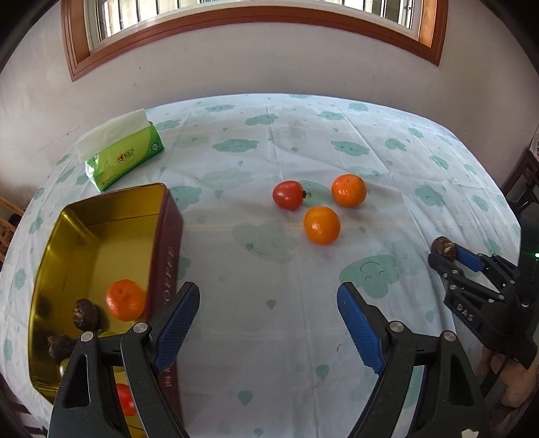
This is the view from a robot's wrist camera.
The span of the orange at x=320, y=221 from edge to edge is 3.5 centimetres.
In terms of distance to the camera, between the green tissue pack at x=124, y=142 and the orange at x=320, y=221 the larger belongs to the green tissue pack.
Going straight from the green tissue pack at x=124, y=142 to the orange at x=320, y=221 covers 30.1 centimetres.
